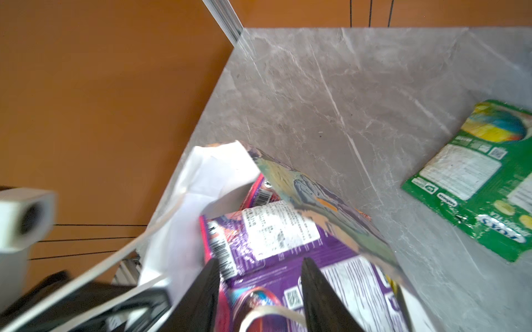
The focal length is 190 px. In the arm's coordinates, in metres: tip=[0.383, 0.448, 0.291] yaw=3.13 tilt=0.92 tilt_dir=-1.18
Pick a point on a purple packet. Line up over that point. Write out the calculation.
Purple packet: at (273, 230)
Where the gripper would land: (299, 253)
Gap right in the picture ≈ -0.020 m
Gap up in the picture ≈ 0.018 m
Picture right, in the arm's axes = (cos(yaw), sin(yaw)) = (cos(3.13), sin(3.13)) = (-1.000, 0.012)
Picture up, in the arm's axes = (-sin(yaw), cos(yaw)) = (-0.012, -1.000)
Move = gap right × picture right + gap up × picture up = -0.020 × (-1.000, 0.012) + 0.018 × (-0.012, -1.000) = (0.020, -0.018) m
New position = tip + move = (0.383, 0.448) + (0.020, -0.018) = (0.403, 0.430) m
Distance to move = √(0.020² + (-0.018)²) = 0.027 m
Lined up to begin with (within 0.02 m)? 0.027 ≥ 0.02, so no
